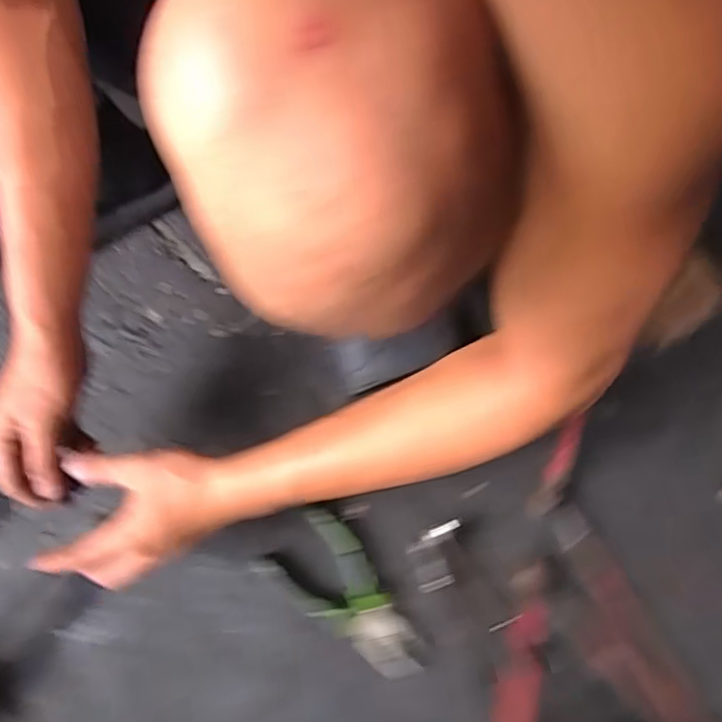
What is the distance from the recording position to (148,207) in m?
0.68

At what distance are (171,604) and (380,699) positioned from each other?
0.20 metres

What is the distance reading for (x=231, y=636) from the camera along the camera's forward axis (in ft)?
1.74

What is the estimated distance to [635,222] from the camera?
0.21 meters

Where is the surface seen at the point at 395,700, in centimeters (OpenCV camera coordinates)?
(3.0, 29.9, 53.0)

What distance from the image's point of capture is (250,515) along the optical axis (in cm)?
43.1

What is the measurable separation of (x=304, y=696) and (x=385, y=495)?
18.7 cm

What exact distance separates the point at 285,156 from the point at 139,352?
0.52 m

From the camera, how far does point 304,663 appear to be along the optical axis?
53.8 centimetres

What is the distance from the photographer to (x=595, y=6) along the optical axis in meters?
0.15

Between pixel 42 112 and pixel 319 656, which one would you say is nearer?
pixel 42 112

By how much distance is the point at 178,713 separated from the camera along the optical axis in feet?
1.65

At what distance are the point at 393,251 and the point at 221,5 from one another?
0.07m

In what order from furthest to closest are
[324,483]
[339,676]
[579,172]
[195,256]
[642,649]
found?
[195,256]
[339,676]
[642,649]
[324,483]
[579,172]

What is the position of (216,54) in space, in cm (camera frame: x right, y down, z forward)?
(-3.6, -7.6, 14.8)

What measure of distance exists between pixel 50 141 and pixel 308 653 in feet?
1.52

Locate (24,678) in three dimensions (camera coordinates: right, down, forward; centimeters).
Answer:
(-29.6, 27.9, 52.9)

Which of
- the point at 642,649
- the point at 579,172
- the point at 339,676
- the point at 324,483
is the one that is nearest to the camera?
the point at 579,172

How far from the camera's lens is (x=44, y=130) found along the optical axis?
0.41 metres

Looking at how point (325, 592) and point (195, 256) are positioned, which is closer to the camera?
point (325, 592)

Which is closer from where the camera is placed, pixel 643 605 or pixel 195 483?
pixel 195 483

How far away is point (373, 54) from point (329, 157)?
0.03m

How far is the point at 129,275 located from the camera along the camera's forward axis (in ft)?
2.14
